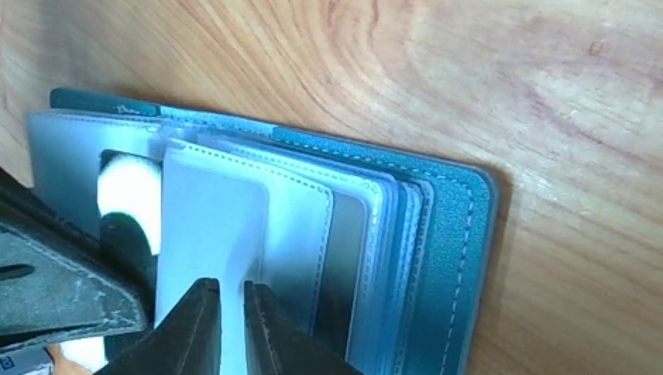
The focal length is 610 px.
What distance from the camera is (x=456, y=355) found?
0.407ft

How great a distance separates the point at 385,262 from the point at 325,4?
6.0 cm

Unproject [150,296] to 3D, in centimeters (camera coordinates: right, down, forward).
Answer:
(-5.4, 3.3, 17.4)

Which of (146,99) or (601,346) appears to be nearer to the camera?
(601,346)

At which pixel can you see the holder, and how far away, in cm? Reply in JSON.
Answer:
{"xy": [440, 269], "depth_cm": 12.4}

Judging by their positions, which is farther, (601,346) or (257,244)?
(257,244)

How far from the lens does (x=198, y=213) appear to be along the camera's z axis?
0.16 m

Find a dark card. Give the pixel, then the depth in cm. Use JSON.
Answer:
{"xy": [123, 191], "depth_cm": 17.2}

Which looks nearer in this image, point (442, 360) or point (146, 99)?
point (442, 360)

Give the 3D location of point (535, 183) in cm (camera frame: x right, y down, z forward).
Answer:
(3.6, 0.0, 11.6)

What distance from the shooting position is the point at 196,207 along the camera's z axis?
0.16 metres

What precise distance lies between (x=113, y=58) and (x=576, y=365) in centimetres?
16.3

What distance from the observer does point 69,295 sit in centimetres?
16.7

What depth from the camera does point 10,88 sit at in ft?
0.84

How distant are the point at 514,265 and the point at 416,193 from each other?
0.02m

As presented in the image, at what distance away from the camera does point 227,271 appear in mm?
153

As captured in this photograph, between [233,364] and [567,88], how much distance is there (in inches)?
4.01

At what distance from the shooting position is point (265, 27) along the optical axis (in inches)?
6.00

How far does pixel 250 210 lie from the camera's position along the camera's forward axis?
0.15m
